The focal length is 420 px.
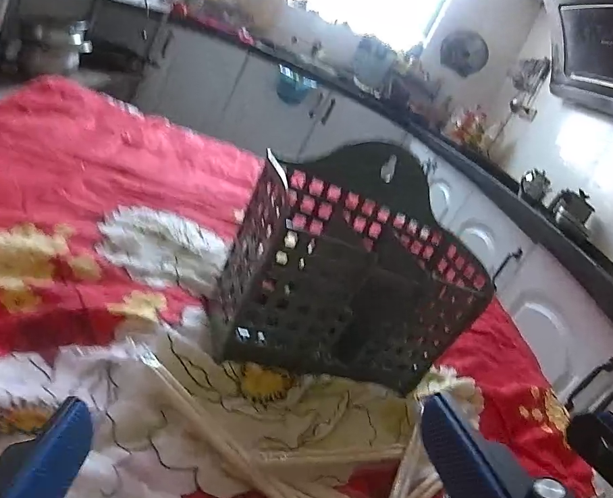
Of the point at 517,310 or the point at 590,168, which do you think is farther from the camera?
the point at 590,168

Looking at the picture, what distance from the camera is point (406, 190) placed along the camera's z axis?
0.306 meters

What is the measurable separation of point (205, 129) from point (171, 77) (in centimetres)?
30.9

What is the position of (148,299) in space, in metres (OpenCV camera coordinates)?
(-0.105, 0.033, 0.263)

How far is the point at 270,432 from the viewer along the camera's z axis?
0.219 metres

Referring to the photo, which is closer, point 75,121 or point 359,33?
point 75,121

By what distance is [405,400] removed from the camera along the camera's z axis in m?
0.299

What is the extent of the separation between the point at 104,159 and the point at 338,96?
1613 millimetres

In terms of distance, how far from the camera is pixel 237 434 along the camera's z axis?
0.683 ft

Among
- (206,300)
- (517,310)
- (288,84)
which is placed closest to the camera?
(206,300)

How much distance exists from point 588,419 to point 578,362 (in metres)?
0.576

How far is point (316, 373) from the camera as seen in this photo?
0.277m

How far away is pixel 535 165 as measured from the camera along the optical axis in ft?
5.820

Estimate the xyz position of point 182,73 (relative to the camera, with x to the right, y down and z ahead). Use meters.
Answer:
(-0.552, -0.836, 1.776)

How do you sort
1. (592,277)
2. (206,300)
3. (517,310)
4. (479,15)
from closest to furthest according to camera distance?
(206,300)
(592,277)
(517,310)
(479,15)

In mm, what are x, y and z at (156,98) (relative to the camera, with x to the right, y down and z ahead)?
(-695, -739, 1822)

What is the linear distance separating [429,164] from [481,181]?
45.2 centimetres

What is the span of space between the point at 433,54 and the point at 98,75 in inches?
72.67

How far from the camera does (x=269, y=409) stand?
0.234 meters

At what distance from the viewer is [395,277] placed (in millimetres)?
251

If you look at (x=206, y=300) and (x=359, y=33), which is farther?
(x=359, y=33)

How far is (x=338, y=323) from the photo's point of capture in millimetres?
262

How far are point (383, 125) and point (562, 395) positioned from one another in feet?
5.097
